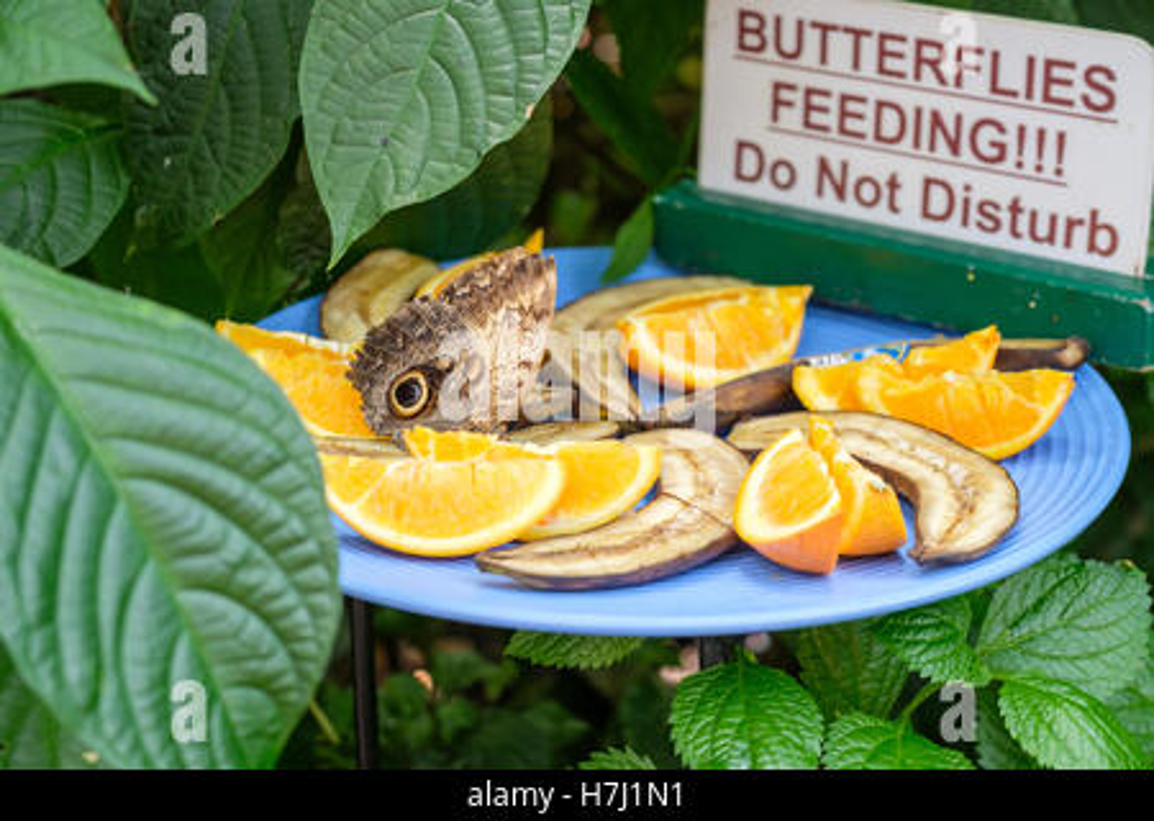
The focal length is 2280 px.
The orange wedge located at (583, 473) is at a depth of 97.8 cm.
A ruler laid along the blue plate would read about 31.6 cm.
The metal pole located at (362, 683) has a width of 1.0 cm.
